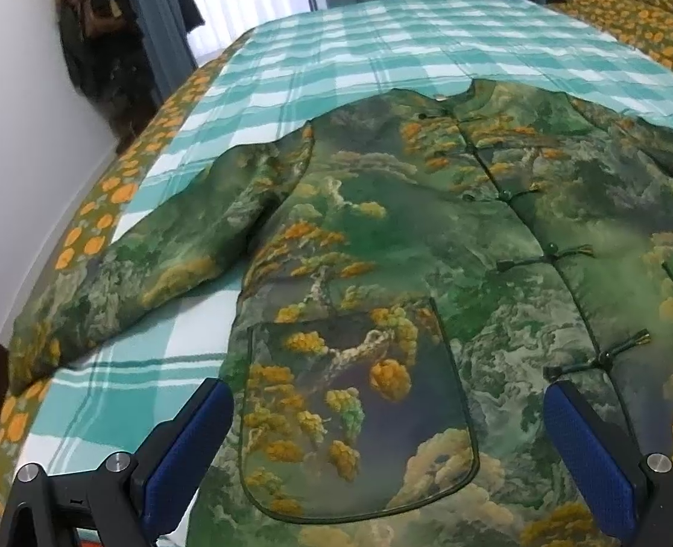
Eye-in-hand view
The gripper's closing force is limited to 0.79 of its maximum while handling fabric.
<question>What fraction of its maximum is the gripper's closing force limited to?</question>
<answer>The closing force is limited to 0.79 of its maximum.</answer>
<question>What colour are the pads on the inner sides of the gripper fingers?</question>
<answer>Dark blue.</answer>
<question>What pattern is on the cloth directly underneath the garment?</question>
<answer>A plaid check pattern.</answer>
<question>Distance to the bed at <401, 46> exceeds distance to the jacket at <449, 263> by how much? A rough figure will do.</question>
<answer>approximately 48cm</answer>
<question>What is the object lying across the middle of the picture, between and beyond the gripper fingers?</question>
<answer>It is a long-sleeved jacket laid out flat.</answer>
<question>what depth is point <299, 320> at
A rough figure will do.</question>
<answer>approximately 26cm</answer>
